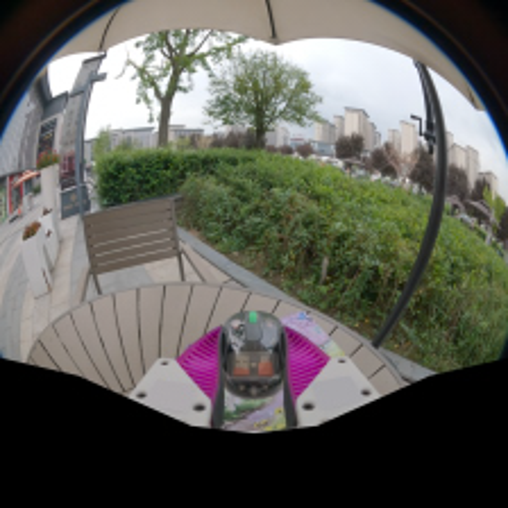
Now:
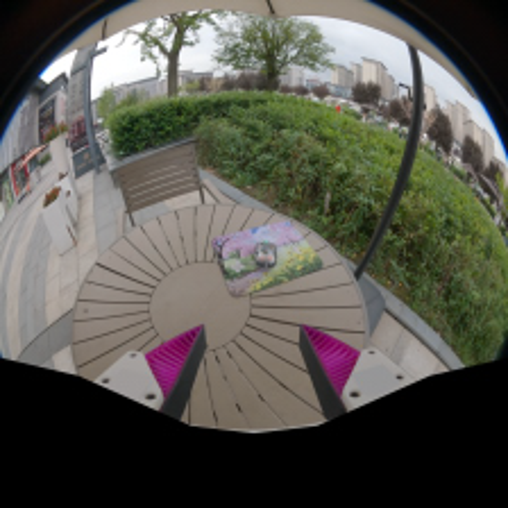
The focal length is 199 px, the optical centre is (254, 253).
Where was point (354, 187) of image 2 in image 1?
[356, 248]
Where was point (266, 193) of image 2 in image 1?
[255, 261]
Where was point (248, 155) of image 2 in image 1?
[235, 217]
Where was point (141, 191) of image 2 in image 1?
[108, 250]
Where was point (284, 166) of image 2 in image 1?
[275, 230]
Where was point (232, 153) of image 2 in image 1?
[218, 214]
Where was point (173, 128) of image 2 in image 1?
[159, 182]
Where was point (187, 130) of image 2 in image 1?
[173, 186]
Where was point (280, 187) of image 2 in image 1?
[270, 253]
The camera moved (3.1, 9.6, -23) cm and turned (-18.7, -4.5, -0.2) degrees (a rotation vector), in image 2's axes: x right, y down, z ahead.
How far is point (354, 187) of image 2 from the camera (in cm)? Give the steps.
In image 1: (356, 248)
Lens distortion: too large to triangulate
Estimated depth: about 144.6 cm
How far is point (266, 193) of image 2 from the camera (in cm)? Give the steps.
In image 1: (255, 261)
Lens distortion: small
Corrected for the turn = (255, 261) rotated by (18.7, 4.5, 0.2) degrees = (271, 194)
Parallax in x = 271 - 266 = 5 px, too small to triangulate
Estimated depth: about 218.5 cm
